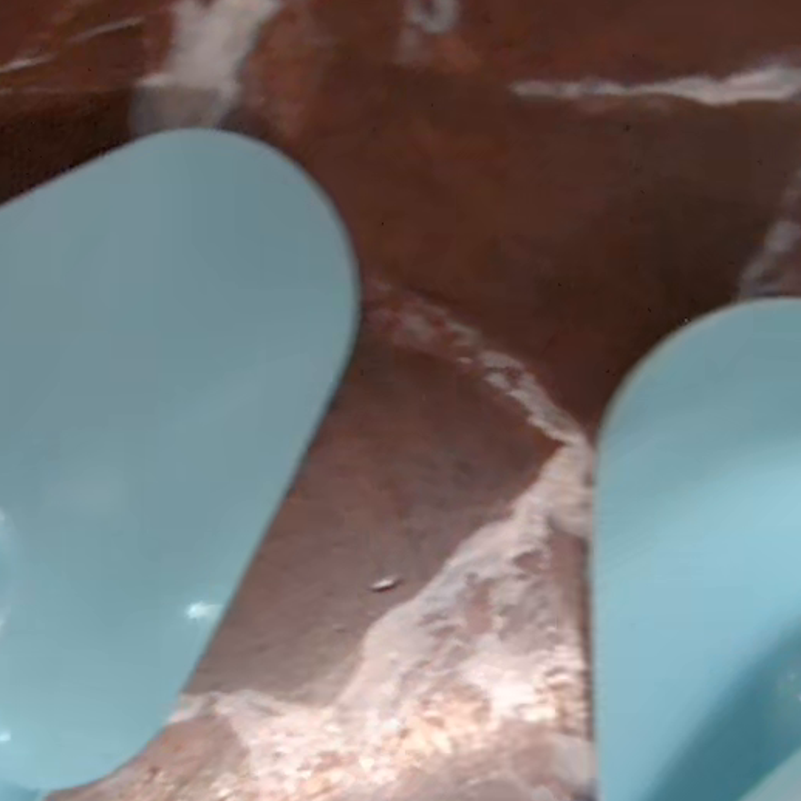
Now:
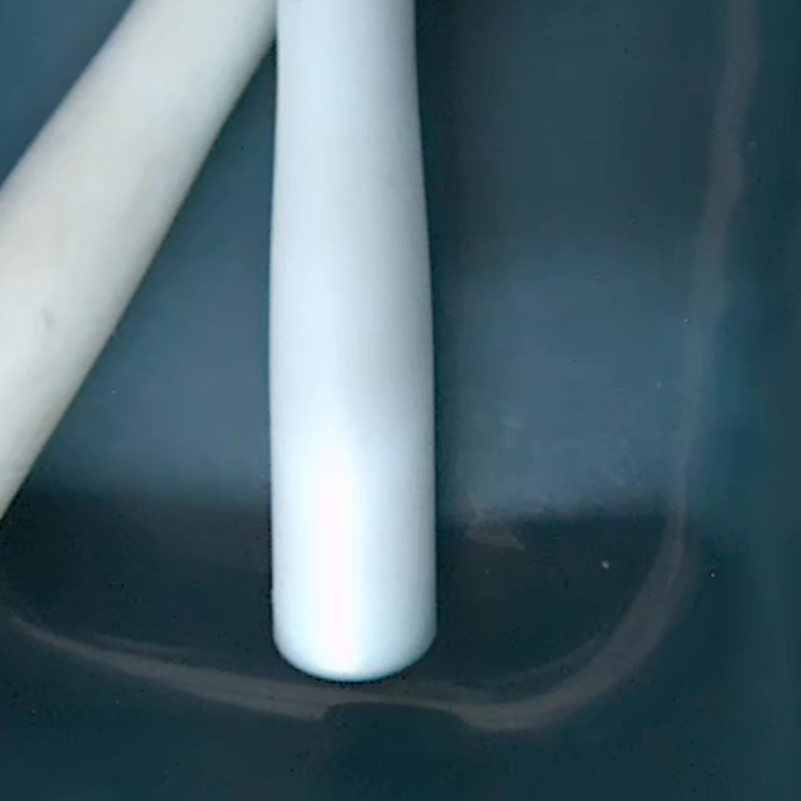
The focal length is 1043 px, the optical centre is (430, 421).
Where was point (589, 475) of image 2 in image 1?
out of view
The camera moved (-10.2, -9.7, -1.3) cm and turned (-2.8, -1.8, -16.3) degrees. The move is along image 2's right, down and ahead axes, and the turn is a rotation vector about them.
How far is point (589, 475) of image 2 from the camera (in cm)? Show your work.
Same point in image 1: out of view, so can't triangulate
Depth ≈ 16.6 cm
